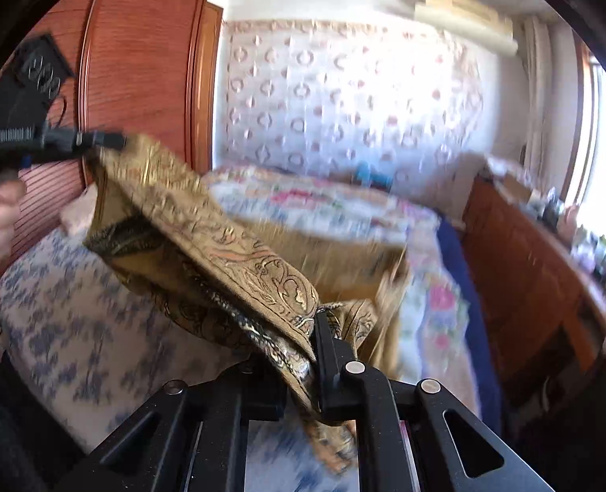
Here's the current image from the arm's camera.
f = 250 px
Q: What's the depth to the surface at x=417, y=195 in m? Round it. Leave out the unit.
A: 1.9
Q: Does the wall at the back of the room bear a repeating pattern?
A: Yes, the back wall bears a repeating pattern.
Q: In three-dimensional space, how far apart are the wooden wardrobe at pixel x=143, y=74 and the surface at x=355, y=142 in m? Round it. Leave out the unit.
A: 1.7
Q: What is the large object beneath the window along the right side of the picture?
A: It is a piece of brown wooden furniture with various items on top.
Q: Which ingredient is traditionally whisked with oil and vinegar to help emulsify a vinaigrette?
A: Mustard
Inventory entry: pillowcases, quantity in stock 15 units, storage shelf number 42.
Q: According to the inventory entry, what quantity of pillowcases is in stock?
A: The quantity of pillowcases in stock is 15 units.
Q: Depth estimate for the wooden wardrobe at pixel x=143, y=74, please. [m] Round it. Leave out the unit.
A: 0.8
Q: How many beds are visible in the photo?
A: There is one bed visible.
